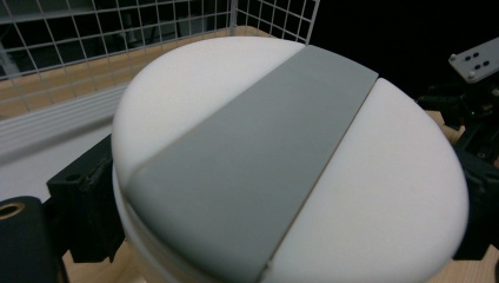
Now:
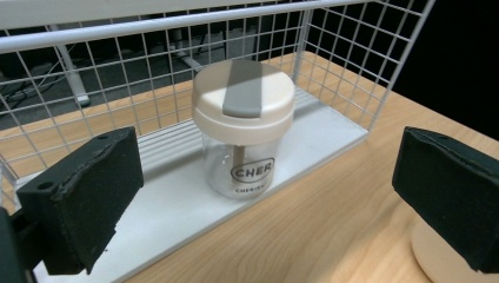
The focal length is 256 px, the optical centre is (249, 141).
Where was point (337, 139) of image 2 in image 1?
hidden
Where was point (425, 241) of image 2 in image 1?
hidden
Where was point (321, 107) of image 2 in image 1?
hidden
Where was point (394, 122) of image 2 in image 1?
hidden
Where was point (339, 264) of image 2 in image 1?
hidden
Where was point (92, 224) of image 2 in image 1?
on the gripper
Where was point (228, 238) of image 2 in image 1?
hidden
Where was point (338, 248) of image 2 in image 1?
hidden
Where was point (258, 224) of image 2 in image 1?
hidden
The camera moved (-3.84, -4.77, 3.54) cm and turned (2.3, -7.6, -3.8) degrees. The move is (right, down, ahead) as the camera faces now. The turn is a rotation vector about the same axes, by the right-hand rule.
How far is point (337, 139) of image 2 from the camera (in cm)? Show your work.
In image 1: hidden, so can't triangulate
Depth ≈ 33.7 cm
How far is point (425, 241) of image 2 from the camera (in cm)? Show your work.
In image 1: hidden, so can't triangulate
Depth ≈ 25.9 cm
